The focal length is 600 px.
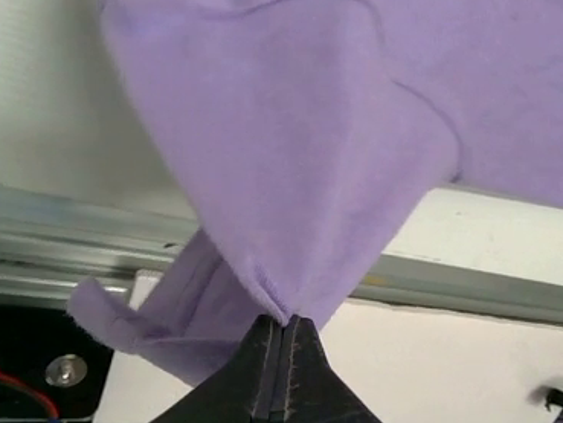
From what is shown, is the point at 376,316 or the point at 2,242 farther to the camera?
the point at 376,316

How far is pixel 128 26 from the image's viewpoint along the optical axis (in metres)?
0.25

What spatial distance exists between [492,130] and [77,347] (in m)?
0.26

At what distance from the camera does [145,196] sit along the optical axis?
0.959ft

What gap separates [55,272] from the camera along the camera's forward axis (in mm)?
292

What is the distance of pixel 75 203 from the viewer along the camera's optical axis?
11.07 inches

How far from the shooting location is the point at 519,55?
1.093 ft

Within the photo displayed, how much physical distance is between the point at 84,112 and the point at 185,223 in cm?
7.3

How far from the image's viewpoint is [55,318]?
0.976 ft

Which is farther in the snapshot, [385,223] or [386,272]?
[386,272]

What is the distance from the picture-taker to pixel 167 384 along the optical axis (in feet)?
1.11

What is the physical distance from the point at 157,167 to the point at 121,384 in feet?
0.41

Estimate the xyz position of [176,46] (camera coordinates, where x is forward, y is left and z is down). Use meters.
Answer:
(0.260, 0.044, -0.069)

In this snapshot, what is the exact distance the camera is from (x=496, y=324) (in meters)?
0.44

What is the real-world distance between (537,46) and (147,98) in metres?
0.22

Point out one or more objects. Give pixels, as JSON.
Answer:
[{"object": "cloth", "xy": [289, 179]}]

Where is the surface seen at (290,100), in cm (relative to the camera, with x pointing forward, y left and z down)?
(28.0, -0.4, -5.1)

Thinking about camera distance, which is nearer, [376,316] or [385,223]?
[385,223]
